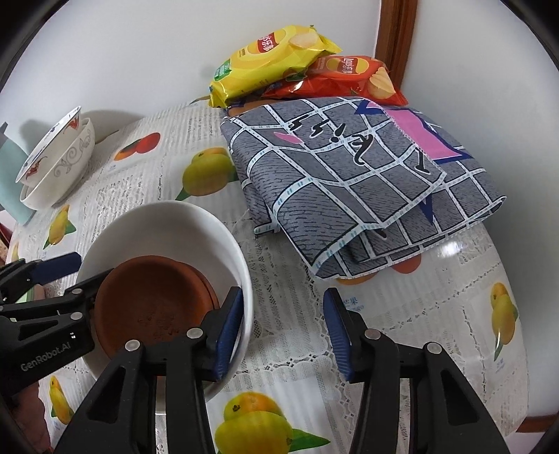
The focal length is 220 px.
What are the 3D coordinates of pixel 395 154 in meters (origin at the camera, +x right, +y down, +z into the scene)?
(0.108, -0.082, 0.178)

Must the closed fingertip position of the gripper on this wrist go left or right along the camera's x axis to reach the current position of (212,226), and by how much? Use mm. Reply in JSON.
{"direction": "left", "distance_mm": 40}

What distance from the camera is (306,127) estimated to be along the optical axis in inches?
7.08

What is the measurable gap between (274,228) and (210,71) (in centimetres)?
34.9

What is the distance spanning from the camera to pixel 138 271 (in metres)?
0.103

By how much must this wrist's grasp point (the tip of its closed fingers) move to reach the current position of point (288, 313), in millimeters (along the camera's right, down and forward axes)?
(2, 15, 13)

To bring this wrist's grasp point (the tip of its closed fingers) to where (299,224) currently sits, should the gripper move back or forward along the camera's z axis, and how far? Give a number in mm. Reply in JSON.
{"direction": "back", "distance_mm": 21}

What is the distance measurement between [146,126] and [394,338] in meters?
0.435

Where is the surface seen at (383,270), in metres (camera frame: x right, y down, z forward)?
(0.076, 0.024, 0.152)

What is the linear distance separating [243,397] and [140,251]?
121 millimetres

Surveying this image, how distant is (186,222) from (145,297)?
52 mm

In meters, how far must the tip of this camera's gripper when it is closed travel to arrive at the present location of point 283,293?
0.019

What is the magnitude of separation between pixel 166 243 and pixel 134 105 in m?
0.365

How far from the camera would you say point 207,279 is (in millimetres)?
116

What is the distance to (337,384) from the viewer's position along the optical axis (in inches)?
4.56

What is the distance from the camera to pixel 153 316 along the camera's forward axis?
0.102 meters

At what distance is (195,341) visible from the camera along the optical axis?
0.069 metres

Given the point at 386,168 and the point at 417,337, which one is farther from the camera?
the point at 386,168

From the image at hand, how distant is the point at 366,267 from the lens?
13.5 centimetres

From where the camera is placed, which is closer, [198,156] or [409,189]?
[409,189]

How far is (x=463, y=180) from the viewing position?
157 millimetres

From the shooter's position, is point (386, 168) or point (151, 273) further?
point (386, 168)

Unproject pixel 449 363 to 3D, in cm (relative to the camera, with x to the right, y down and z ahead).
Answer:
(5.7, 4.3, 4.8)

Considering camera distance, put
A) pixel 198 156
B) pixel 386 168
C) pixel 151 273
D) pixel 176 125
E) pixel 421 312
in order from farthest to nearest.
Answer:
pixel 176 125 → pixel 198 156 → pixel 386 168 → pixel 421 312 → pixel 151 273

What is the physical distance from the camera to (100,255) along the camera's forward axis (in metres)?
0.103

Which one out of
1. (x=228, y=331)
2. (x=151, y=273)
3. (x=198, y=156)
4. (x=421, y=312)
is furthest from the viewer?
(x=198, y=156)

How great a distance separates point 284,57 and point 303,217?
0.227m
